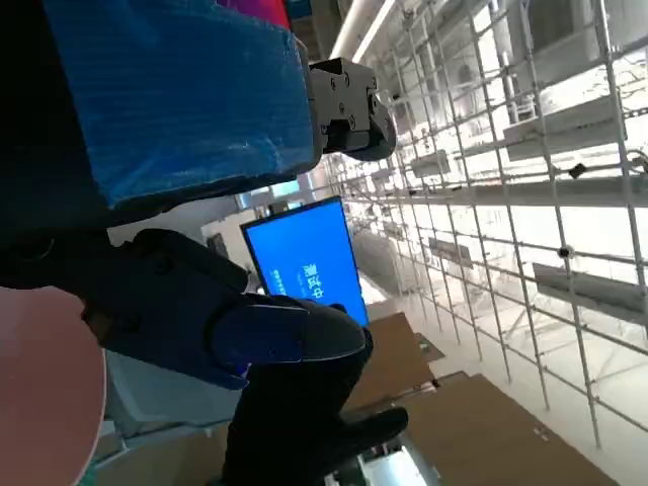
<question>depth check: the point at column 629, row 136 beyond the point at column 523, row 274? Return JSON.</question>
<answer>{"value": false}</answer>
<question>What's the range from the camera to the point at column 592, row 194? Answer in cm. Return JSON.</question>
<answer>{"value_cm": 232}</answer>
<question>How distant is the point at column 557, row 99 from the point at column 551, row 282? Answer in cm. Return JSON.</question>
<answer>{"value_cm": 135}</answer>
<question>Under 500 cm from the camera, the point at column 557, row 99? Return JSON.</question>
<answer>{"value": true}</answer>
